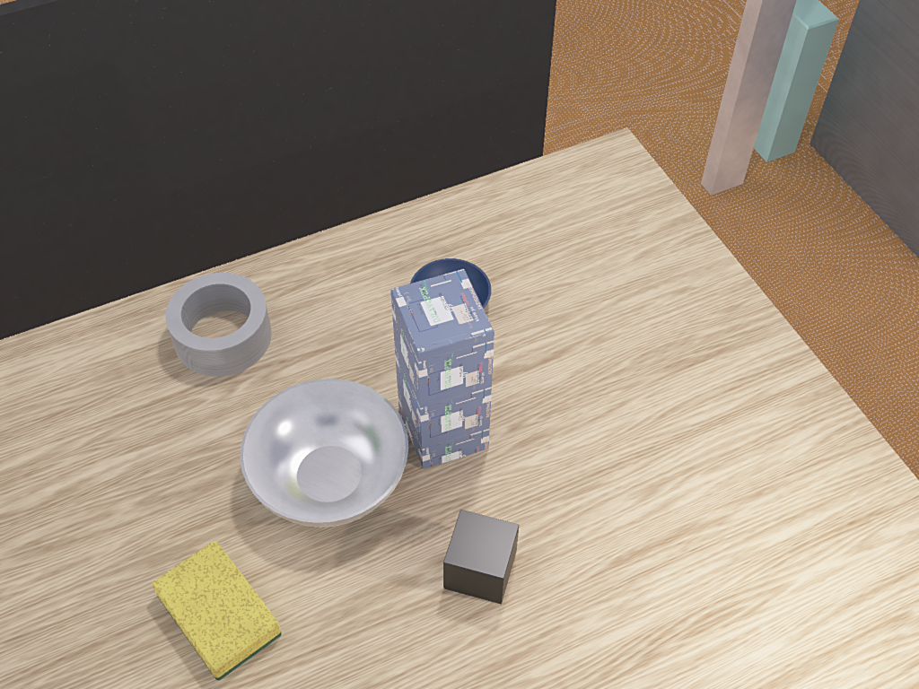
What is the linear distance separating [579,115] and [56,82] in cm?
178.4

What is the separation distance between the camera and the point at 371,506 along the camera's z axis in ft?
3.523

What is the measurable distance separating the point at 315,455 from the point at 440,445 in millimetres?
135

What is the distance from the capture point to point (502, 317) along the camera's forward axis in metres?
1.283

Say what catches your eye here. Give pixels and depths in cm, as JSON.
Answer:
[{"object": "cube", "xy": [480, 556], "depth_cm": 104.0}]

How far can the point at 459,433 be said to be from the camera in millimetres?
1131

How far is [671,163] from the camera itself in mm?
2782

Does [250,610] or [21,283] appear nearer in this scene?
[250,610]

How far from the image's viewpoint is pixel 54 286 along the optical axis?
1542 millimetres

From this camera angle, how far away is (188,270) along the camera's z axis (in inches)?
64.36

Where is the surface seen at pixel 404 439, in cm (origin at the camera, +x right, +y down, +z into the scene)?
(-5.5, 9.5, 112.4)

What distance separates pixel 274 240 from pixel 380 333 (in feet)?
1.521

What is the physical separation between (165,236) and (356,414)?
542 mm

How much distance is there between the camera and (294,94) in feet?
4.848

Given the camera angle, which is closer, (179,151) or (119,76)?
(119,76)

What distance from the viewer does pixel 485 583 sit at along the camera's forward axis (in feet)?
3.432

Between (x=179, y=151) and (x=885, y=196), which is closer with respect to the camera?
(x=179, y=151)

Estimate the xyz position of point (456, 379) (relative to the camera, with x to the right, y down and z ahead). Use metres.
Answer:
(-0.003, 0.033, 1.053)
